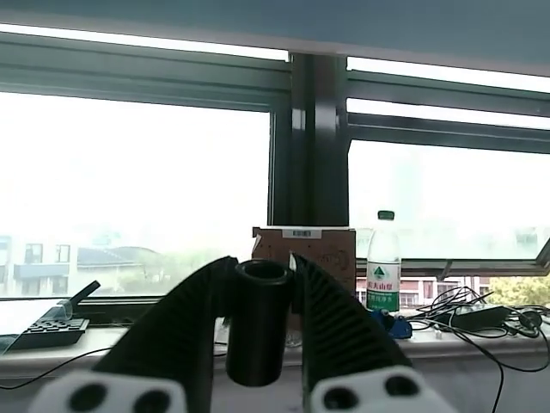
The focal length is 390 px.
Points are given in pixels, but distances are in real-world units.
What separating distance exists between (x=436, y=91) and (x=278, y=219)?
1.757ft

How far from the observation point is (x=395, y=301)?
69.0cm

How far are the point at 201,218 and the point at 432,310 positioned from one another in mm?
545

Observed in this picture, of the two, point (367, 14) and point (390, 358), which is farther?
point (367, 14)

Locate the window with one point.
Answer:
(138,190)

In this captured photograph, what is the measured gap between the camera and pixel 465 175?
111.0 cm

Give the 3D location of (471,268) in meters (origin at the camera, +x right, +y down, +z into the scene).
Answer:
(0.561, 0.185, 1.163)

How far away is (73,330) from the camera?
587mm

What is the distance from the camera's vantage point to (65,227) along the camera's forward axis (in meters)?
0.87

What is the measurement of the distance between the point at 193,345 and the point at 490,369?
73.0 centimetres

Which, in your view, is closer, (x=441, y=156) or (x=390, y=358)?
(x=390, y=358)

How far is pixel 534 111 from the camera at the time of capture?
1.08m

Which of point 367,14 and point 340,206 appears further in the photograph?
point 340,206

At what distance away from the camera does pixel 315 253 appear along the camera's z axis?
65.0 centimetres

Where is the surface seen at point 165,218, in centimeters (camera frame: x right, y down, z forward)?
(-27.9, 2.8, 91.5)

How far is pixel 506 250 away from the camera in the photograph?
118.1 centimetres

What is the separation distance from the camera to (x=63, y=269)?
0.86 m

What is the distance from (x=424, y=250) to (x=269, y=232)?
2.144 ft

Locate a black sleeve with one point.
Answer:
(259, 330)
